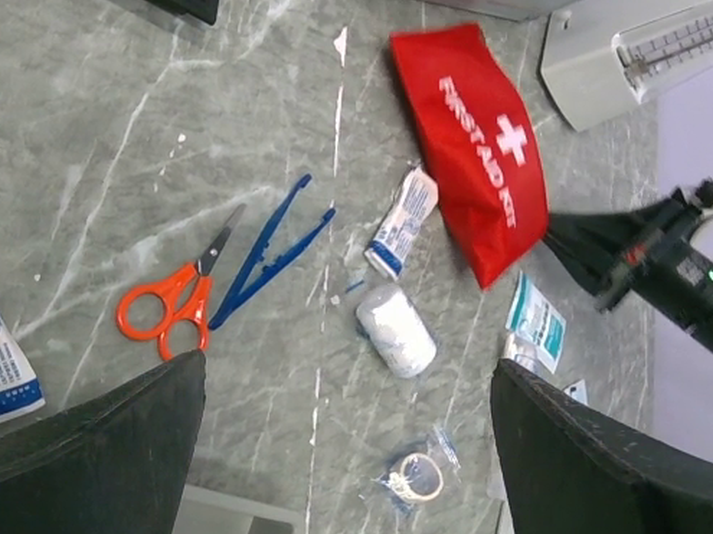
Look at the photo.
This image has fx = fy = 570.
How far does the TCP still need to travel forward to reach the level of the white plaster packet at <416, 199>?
22.7 cm

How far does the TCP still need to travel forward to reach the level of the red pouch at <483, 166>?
24.0 cm

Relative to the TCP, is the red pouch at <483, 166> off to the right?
yes

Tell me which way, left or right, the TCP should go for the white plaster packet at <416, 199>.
right

